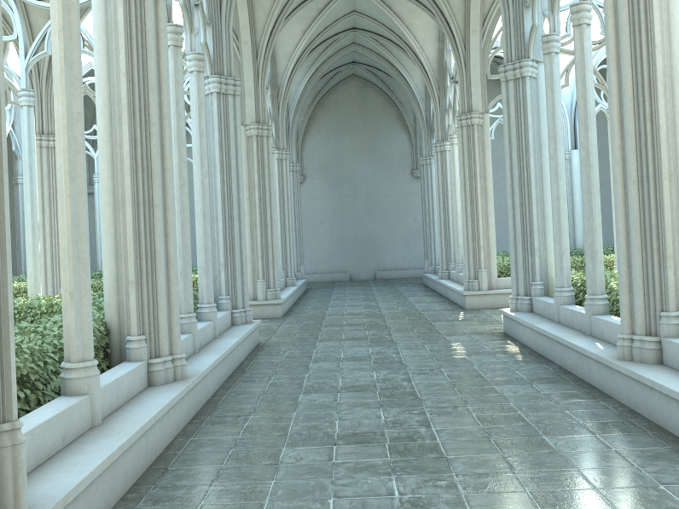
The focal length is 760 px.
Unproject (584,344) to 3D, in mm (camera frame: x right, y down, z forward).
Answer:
(2509, 923, 7797)

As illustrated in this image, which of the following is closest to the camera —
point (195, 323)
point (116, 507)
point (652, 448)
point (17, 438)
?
point (17, 438)

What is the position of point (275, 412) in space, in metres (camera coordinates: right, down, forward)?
(-0.59, 1.44, 6.98)

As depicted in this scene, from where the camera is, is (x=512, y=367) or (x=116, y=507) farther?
(x=512, y=367)

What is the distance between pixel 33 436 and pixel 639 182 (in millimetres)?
5207

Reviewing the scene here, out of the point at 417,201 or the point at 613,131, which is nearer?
the point at 613,131

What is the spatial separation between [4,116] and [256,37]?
12839 mm

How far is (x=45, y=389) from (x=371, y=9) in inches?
649

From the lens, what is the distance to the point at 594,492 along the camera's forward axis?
4492mm

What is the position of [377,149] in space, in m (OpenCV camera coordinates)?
(1.44, -3.98, 28.58)

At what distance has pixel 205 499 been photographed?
4.68m

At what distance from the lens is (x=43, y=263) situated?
15867mm

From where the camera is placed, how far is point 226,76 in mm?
11288

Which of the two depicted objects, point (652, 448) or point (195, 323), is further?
point (195, 323)

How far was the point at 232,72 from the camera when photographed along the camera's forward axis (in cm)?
1141

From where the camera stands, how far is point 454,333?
11880 mm

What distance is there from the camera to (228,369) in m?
8.95

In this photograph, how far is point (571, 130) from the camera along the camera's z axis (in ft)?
80.2

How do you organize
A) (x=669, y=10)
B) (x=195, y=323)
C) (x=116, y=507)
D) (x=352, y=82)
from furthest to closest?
(x=352, y=82) > (x=195, y=323) > (x=669, y=10) > (x=116, y=507)

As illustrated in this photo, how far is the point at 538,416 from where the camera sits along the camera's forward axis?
251 inches

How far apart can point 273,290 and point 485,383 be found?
8597 mm

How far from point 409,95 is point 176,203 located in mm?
16588

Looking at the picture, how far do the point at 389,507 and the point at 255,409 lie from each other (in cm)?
293
